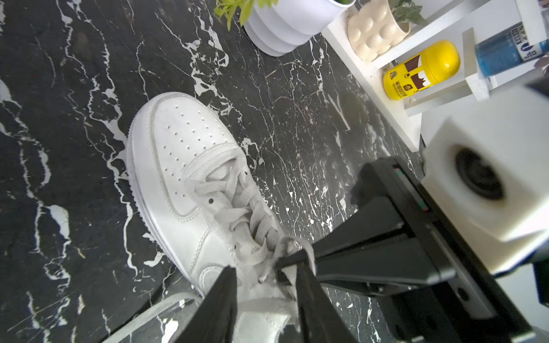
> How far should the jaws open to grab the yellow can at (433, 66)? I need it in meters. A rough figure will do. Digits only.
0.07
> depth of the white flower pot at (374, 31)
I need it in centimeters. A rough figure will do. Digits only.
37
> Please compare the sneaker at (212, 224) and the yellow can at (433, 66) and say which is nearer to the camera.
sneaker
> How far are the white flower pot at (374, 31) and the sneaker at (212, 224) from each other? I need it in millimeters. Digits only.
436
